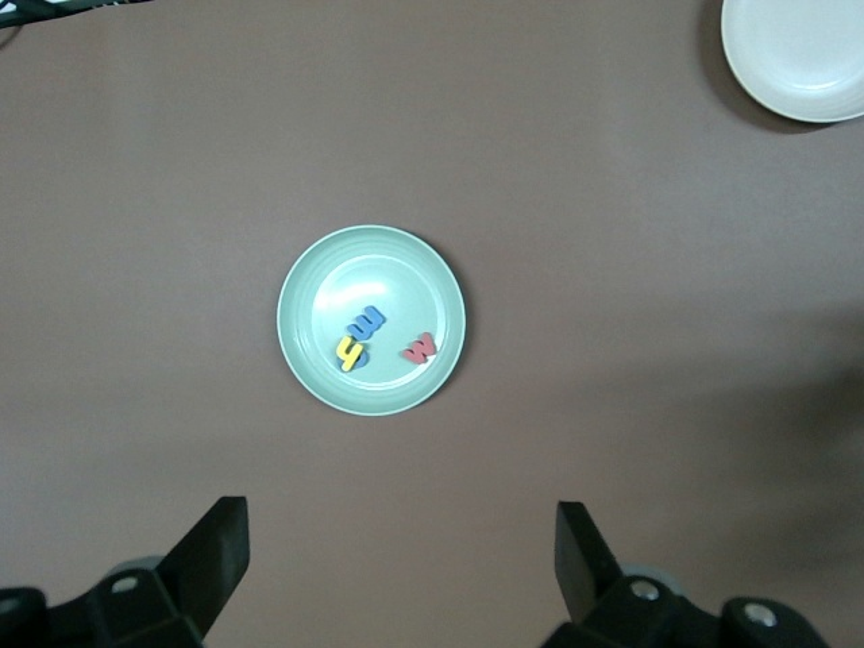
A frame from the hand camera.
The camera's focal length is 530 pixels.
the green plate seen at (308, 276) lateral side vs the fingertips: Left.
the green plate forward distance from tips along the tool axis: 40 cm.
